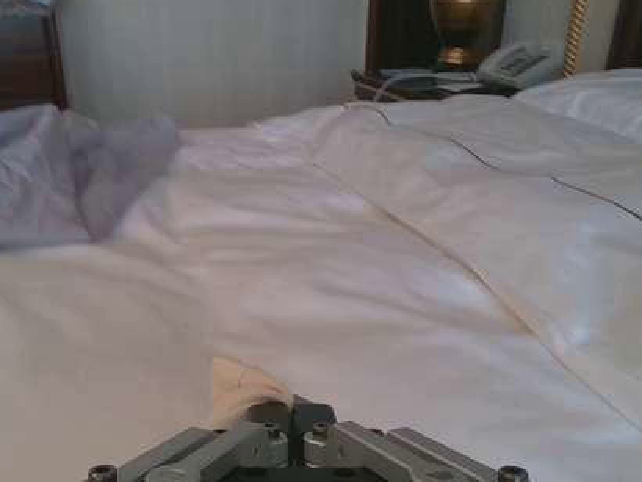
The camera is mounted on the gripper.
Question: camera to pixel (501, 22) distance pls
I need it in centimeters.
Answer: That's 227.7 centimeters.

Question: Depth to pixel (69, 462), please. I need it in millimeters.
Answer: It's about 363 millimeters away.

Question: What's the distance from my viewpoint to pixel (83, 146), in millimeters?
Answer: Close to 890 millimeters.

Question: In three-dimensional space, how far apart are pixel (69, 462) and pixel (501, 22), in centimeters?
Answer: About 226.0 centimeters, straight-line.

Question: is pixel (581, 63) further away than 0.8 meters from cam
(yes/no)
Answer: Yes

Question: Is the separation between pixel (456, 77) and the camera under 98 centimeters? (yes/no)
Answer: No

